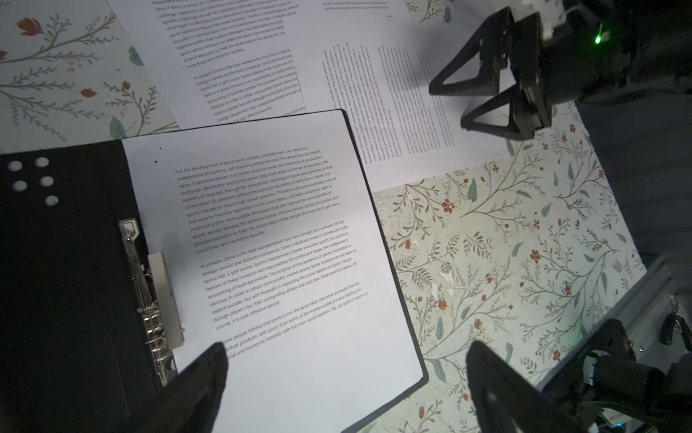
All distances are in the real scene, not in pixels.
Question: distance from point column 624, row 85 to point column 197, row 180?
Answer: roughly 38.0 centimeters

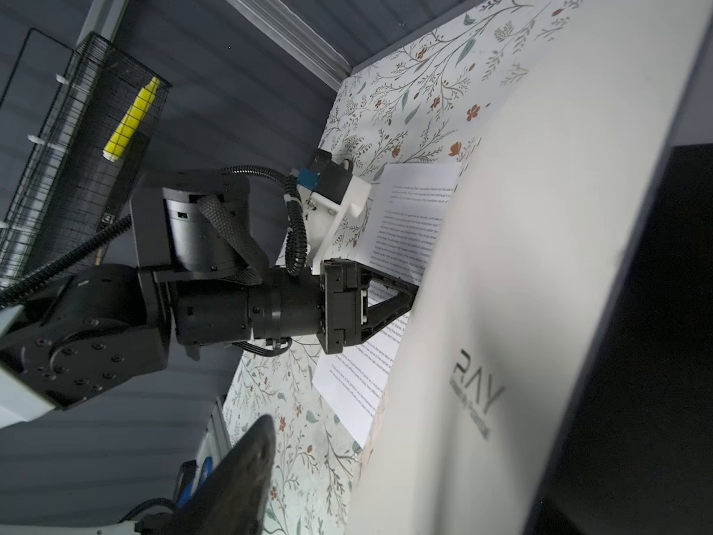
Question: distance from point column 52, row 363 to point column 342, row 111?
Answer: roughly 54.8 centimeters

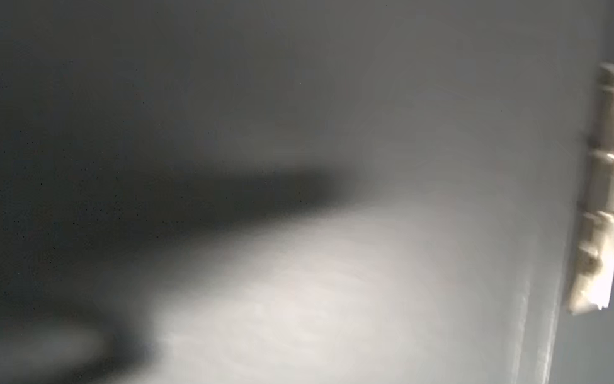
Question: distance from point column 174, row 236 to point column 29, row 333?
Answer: roughly 3.5 centimeters

